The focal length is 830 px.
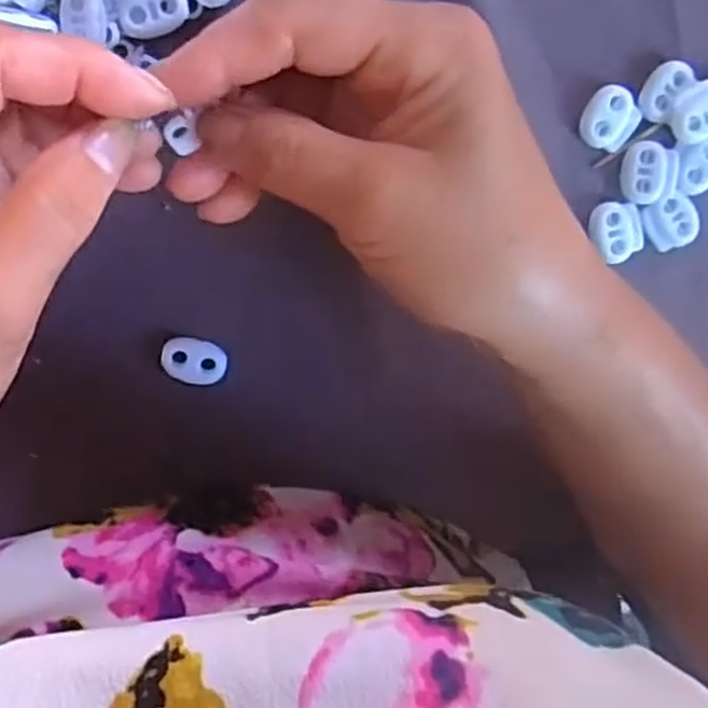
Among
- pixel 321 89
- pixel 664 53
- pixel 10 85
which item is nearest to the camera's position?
pixel 10 85

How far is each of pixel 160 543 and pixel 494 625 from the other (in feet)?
0.358

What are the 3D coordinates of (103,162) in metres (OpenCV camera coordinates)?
(-0.063, -0.049, 0.203)

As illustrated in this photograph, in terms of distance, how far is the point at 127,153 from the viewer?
0.688 feet

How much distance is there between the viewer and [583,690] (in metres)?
0.190

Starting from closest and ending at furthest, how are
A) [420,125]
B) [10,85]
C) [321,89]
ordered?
[10,85] < [420,125] < [321,89]

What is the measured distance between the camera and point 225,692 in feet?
0.604

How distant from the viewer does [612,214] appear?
30.0cm

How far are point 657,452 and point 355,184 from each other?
0.124 meters

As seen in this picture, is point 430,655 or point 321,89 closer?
point 430,655

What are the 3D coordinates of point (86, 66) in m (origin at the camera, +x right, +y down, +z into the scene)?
(-0.064, -0.069, 0.190)

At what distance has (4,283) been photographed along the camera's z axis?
0.184m

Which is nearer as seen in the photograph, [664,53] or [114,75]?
[114,75]

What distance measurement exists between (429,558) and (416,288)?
0.378ft

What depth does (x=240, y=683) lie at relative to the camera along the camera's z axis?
18.5cm

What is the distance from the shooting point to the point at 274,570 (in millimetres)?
255

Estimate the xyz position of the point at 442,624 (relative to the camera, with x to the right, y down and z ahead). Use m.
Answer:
(0.020, 0.062, 0.196)

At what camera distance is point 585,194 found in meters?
0.301

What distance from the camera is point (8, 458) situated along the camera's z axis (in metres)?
0.289

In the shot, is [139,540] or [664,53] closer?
[139,540]

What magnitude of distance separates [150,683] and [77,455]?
0.134 m

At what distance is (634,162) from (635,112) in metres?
0.017

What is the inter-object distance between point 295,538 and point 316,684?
0.092m
